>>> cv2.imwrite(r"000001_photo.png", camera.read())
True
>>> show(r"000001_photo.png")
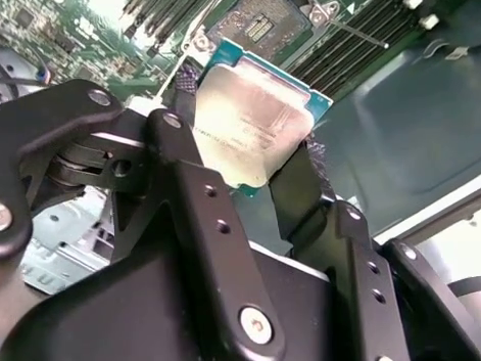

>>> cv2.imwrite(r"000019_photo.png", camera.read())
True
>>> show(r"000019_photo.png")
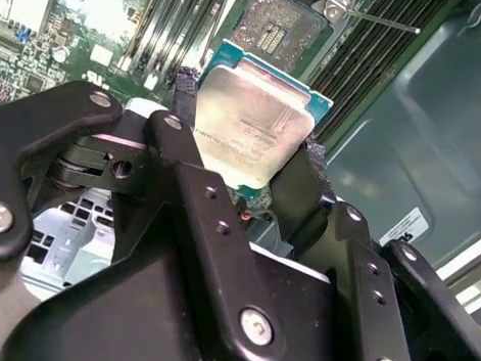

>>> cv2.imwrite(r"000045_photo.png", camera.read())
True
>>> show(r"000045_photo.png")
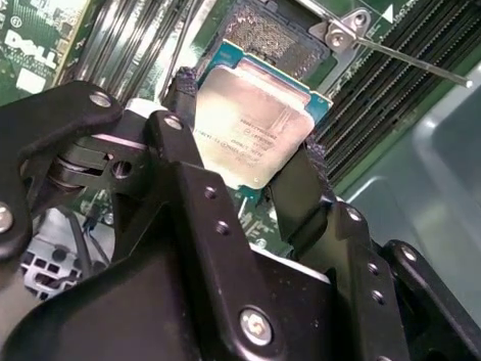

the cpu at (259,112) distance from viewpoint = 0.140 m
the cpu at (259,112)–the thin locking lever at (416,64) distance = 0.097 m
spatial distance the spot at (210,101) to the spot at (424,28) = 0.115 m
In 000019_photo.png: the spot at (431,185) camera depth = 0.224 m
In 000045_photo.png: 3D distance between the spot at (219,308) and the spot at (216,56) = 0.094 m
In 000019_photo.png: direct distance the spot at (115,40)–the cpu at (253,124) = 0.169 m
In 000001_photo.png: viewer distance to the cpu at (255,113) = 0.140 m
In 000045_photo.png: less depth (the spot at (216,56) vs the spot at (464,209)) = the spot at (216,56)
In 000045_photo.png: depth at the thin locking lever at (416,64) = 0.192 m
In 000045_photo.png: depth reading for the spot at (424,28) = 0.188 m
